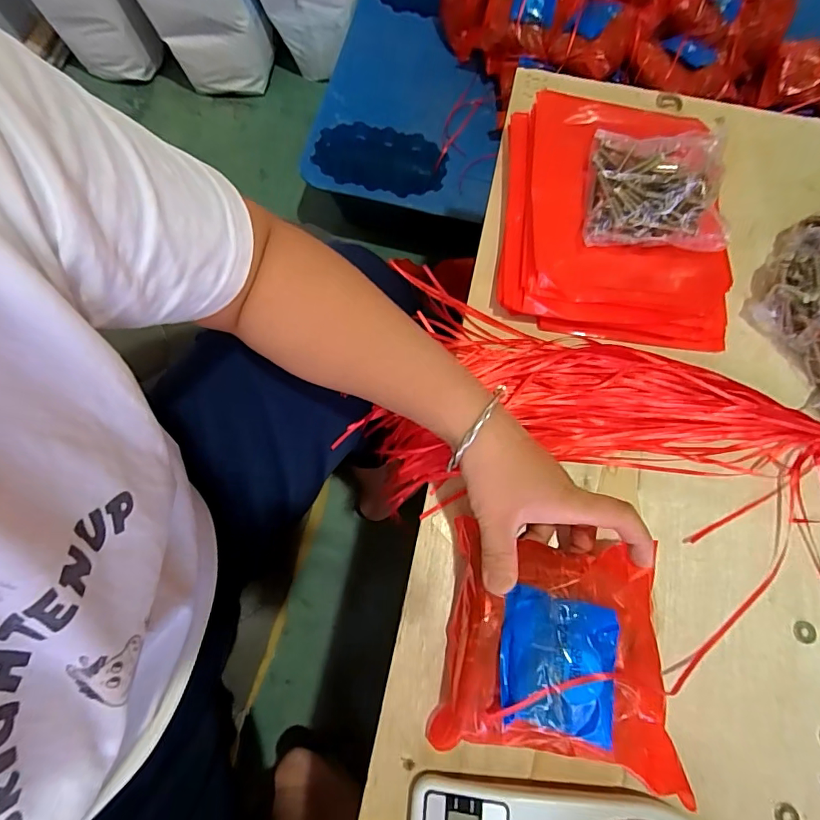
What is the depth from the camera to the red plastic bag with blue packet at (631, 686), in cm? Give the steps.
Edges: (425, 737), (690, 784)
Physical size parallel to the image plane ≈ 17.7 cm
Size in the image = √((690 − 425)² + (784 − 737)²) = 269 px
Focal length ≈ 470 px
Depth = focal length × physical size / size in the image = 470 × 17.7 / 269 = 30.9 cm
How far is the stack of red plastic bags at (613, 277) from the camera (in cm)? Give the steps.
Edges: (613, 103), (613, 339)
Physical size parallel to the image plane ≈ 21.4 cm
Size in the image = 339 − 103 = 236 px
Depth = focal length × physical size / size in the image = 470 × 21.4 / 236 = 42.6 cm
